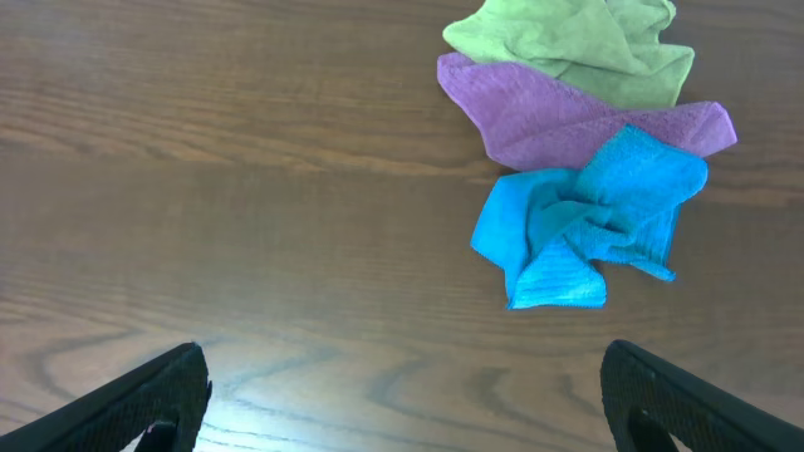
hmm, the purple cloth seen at x=567, y=119... left of my hand or right?
right
hmm, the olive-green cloth seen at x=578, y=37... left of my hand or right?
right
hmm, the crumpled blue cloth seen at x=584, y=232... left of my hand or right?
right
Up or down relative to the camera picture to get the arm pointing at the olive-green cloth seen at x=578, y=37?
up
Measured only along the gripper's pointing direction, how far away from the fingertips is the purple cloth seen at x=567, y=119? I need it in inches. A rough figure will do.
13
